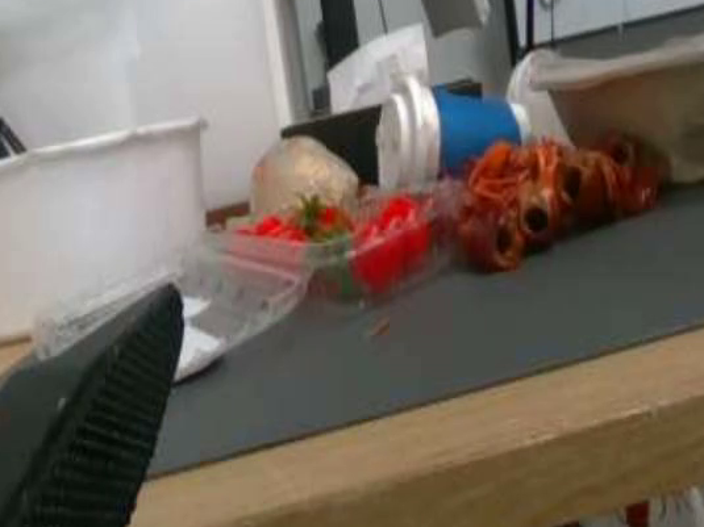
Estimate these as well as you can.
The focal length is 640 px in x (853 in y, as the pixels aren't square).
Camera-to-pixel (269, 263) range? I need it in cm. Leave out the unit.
33.3
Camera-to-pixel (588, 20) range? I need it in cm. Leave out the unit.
255.5
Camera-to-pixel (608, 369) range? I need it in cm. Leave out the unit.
19.6
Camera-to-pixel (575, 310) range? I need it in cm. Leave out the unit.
24.5
